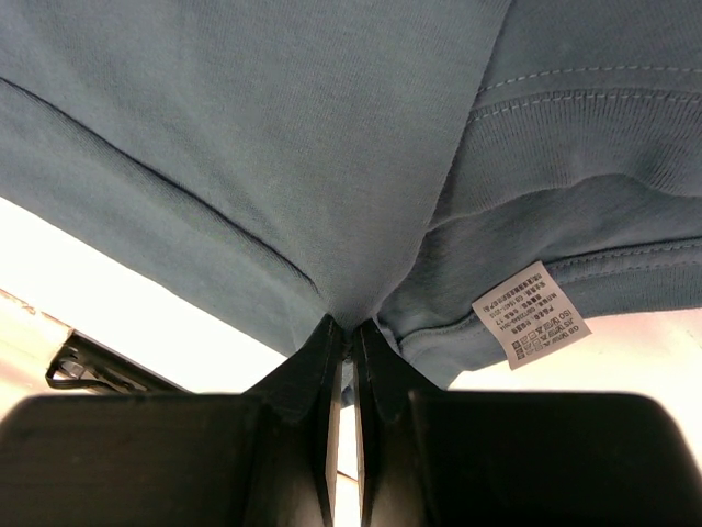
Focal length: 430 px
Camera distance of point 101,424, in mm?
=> About 33 mm.
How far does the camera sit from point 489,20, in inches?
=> About 3.6 in.
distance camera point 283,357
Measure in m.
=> About 0.230 m.
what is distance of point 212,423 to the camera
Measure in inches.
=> About 1.4 in.
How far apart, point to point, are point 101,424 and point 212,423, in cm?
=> About 0.8 cm.
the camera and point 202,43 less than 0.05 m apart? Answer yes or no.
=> No.
